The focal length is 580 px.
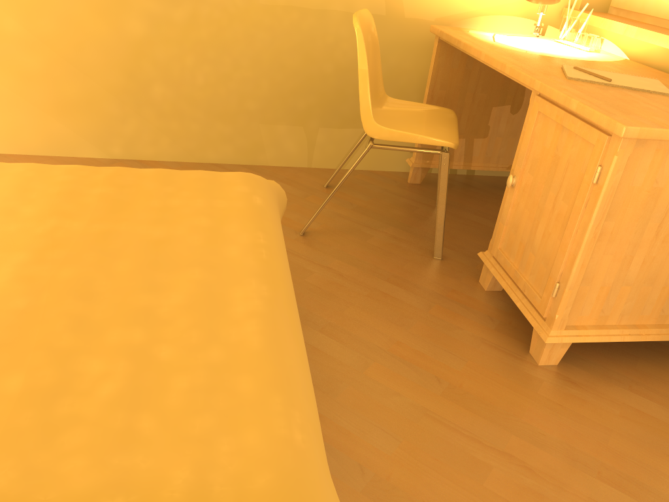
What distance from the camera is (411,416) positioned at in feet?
4.73

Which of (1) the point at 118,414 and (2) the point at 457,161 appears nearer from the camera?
(1) the point at 118,414

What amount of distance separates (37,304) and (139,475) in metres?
0.42

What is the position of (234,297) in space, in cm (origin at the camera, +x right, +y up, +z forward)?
(-18, -9, 106)

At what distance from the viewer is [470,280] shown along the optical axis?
2059 mm

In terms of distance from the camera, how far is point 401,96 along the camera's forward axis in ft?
8.99

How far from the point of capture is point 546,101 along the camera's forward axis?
5.39ft

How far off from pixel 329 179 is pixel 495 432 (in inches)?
58.3

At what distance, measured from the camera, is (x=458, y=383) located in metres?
1.57

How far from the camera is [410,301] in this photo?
190cm

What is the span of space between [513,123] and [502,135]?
8 cm

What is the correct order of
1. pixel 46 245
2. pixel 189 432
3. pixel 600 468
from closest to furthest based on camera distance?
pixel 189 432 < pixel 46 245 < pixel 600 468

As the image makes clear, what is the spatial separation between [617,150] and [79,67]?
2108mm

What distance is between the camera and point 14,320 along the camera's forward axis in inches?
36.6

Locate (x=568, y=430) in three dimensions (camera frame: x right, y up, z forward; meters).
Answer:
(0.59, -0.45, 1.46)

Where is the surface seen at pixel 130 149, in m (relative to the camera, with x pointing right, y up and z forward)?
(-0.93, 0.46, 2.64)

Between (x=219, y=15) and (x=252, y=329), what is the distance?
1863 mm

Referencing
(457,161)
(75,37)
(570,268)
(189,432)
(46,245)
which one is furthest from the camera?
(457,161)

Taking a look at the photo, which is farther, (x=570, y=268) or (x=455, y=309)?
(x=455, y=309)

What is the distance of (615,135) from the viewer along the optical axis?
4.51 feet

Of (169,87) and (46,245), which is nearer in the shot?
(46,245)

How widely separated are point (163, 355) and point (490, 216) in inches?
77.2

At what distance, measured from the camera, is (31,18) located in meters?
2.31
